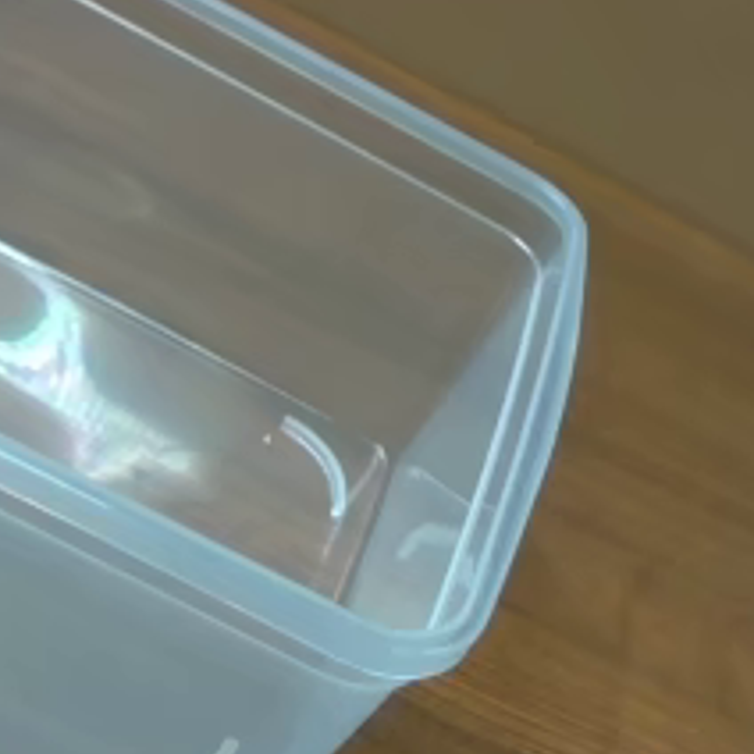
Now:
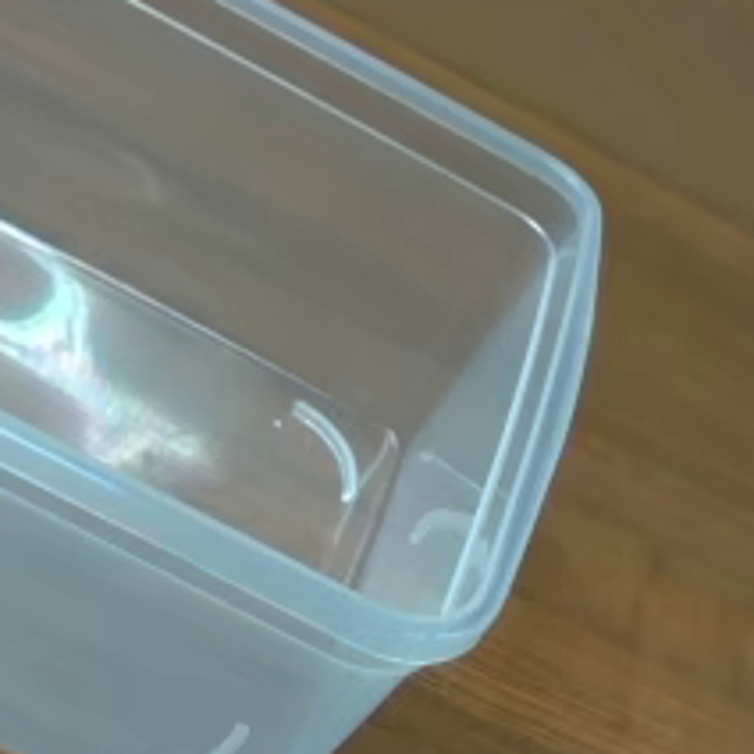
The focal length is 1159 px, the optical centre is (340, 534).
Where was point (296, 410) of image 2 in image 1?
[286, 426]
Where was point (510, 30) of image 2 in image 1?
[498, 48]
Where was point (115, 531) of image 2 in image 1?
[104, 547]
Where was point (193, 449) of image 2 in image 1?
[182, 464]
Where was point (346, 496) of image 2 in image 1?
[335, 511]
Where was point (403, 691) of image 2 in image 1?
[391, 705]
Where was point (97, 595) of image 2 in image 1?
[87, 611]
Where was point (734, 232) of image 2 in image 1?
[721, 248]
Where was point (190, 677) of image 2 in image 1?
[178, 692]
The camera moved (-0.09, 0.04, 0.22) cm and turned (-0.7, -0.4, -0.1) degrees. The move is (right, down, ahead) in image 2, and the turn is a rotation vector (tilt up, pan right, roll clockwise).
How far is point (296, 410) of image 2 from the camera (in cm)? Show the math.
Match in image 1: (286, 426)
Lens distortion: small
With the camera's turn undone = (286, 426) rotated by (0.7, 0.4, 0.1) degrees = (294, 412)
Shift in x = 294 - 296 = -2 px, too small to triangulate
Estimated depth ≈ 35.7 cm
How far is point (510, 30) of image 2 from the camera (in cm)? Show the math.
Match in image 1: (498, 48)
Lens distortion: small
With the camera's turn undone = (498, 48) rotated by (0.7, 0.4, 0.1) degrees = (508, 31)
Shift in x = 508 - 510 = -2 px, too small to triangulate
Estimated depth ≈ 56.5 cm
